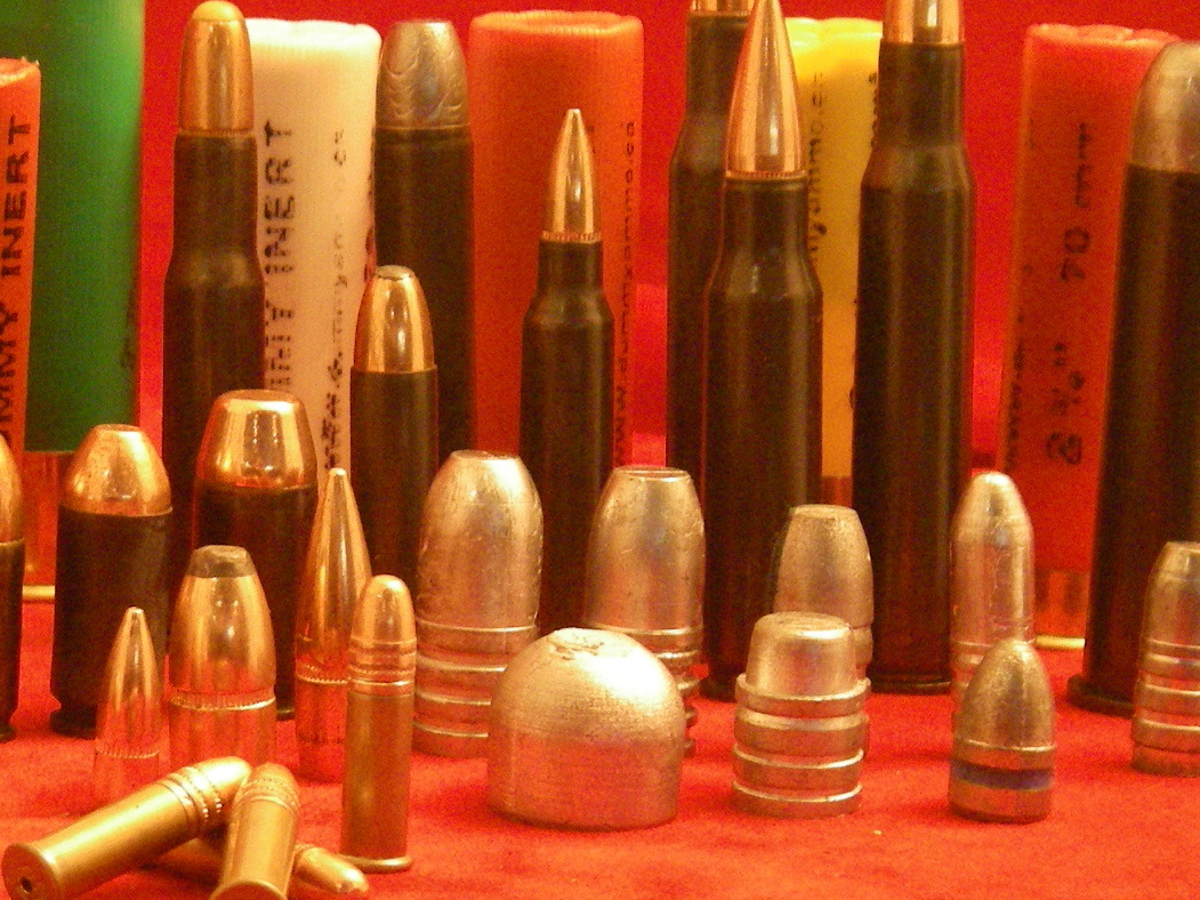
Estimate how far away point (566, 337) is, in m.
0.553
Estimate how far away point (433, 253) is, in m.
0.581
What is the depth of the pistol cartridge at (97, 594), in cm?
53.4
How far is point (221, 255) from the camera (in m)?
0.568
